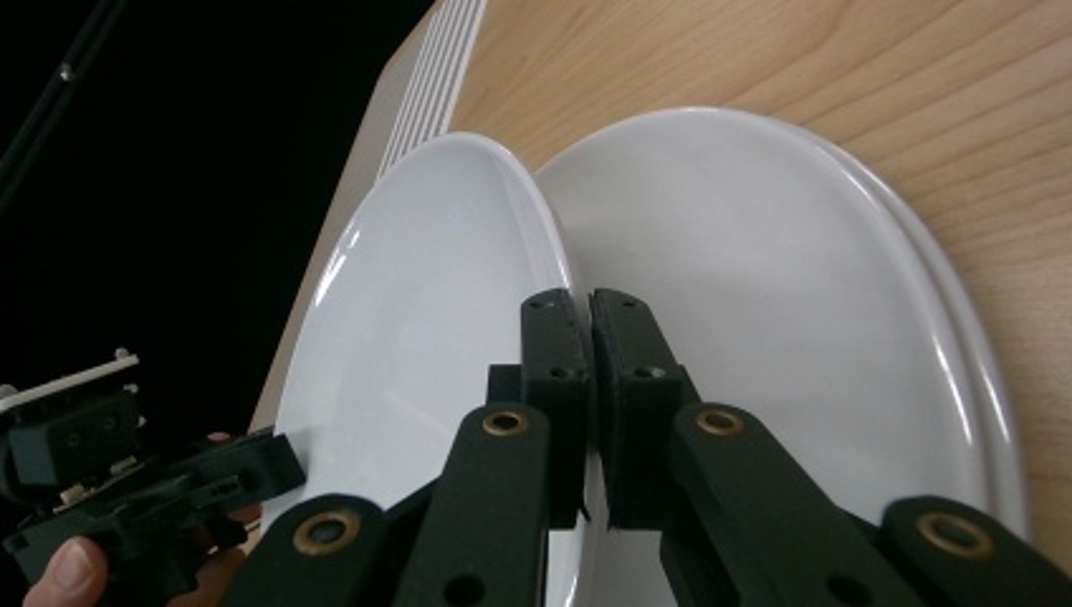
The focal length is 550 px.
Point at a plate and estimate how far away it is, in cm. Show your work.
Location: (726, 218)
Endpoints: (607, 127), (1020, 488)
Size in the image = sqrt((1020 - 607)^2 + (488 - 127)^2) = 549 px
True size: about 13.8 cm
Distance from the camera = focal length * true size / size in the image = 550 * 13.8 / 549 = 13.8 cm
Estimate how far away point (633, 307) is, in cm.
9.5
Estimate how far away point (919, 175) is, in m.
0.11
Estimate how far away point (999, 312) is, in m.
0.09
